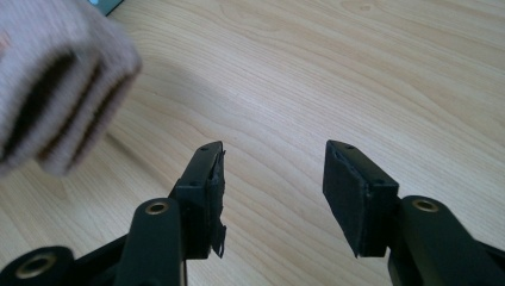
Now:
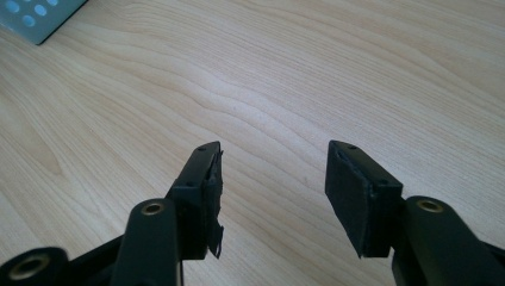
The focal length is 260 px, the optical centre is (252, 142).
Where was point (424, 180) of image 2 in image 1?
hidden
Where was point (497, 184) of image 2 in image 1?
[485, 221]
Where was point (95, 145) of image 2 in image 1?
[100, 171]
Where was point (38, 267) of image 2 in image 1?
on the gripper
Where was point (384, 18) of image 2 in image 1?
[379, 52]
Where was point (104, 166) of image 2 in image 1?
[108, 192]
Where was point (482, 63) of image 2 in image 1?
[472, 101]
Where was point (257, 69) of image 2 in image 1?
[258, 100]
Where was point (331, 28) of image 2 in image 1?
[329, 60]
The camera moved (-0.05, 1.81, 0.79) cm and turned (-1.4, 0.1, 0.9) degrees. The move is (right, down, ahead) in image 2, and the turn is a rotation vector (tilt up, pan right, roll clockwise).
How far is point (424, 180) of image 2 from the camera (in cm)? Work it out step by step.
Match in image 1: hidden, so can't triangulate
Estimated depth: about 16.0 cm
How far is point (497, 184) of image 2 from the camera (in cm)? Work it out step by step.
Match in image 1: (485, 221)
Lens distortion: small
Without the rotation = (485, 221) rotated by (1.4, -0.1, -0.9) degrees = (484, 210)
Shift in y = 210 - 184 = 26 px
Pixels from centre = 210 - 142 = 68 px
Depth = (focal length * move down - pixels from centre * move ahead) / shift = (260 * 1.81 - 68 * 0.79) / 26 = (470.6 - 53.72) / 26 = 416.88 / 26 = 16.0 cm
